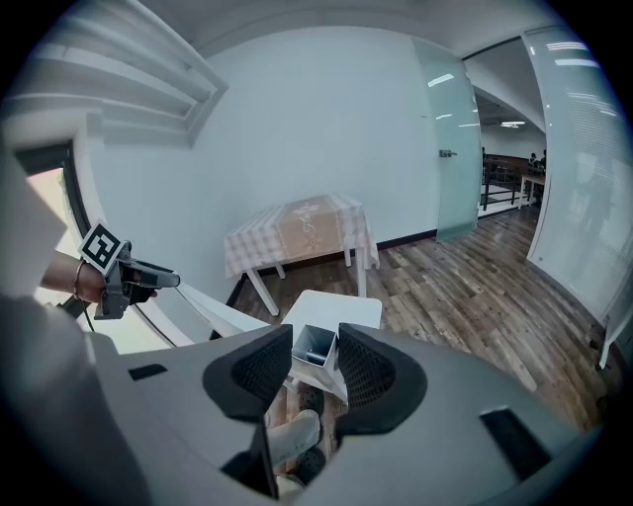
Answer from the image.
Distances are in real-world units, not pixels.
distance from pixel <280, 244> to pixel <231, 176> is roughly 98 cm
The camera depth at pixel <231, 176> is 121 cm.
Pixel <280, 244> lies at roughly 82 cm from the camera.
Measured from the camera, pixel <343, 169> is 124 cm away.
